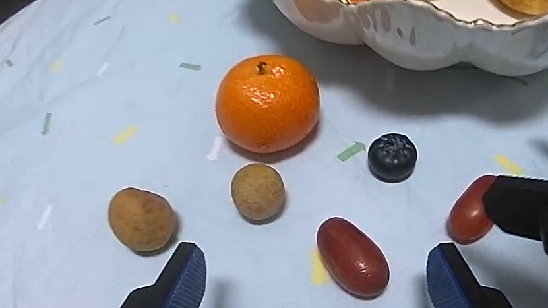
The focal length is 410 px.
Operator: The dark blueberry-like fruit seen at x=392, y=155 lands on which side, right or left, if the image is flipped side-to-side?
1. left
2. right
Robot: 1.
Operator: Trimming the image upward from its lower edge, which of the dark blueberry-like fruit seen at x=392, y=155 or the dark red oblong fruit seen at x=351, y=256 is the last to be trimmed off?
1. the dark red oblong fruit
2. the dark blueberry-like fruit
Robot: 2.
